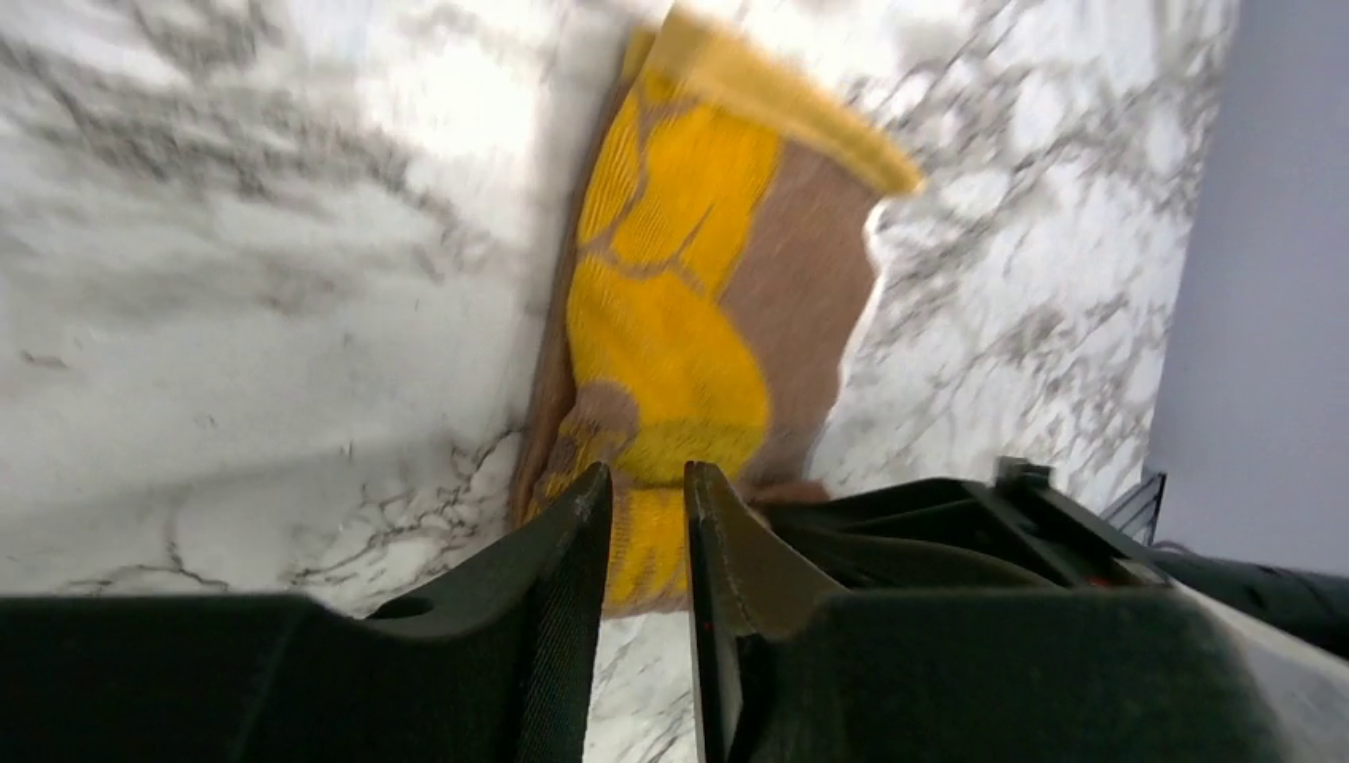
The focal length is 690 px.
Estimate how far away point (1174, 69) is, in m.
0.525
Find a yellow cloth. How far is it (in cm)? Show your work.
Location: (683, 317)
Edge pixels: (613, 616), (788, 64)
Size in the image = √((788 - 613)² + (616 - 64)²) = 579 px
Actual size ≈ 17.2 cm
Distance = focal length · actual size / size in the image = 690 · 17.2 / 579 = 20.5 cm
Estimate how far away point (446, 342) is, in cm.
18.2
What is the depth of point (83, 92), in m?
0.125
